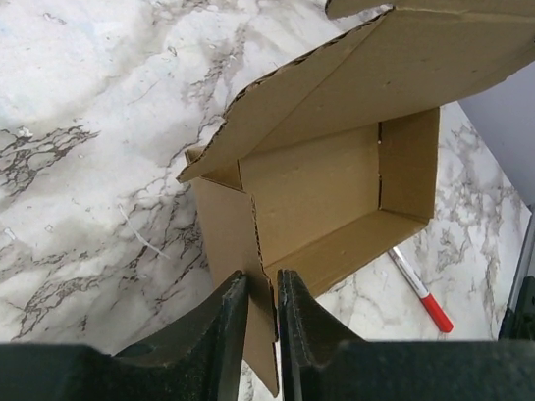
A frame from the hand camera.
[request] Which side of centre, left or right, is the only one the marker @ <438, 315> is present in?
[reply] right
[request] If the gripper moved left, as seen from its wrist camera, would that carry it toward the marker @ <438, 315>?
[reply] no
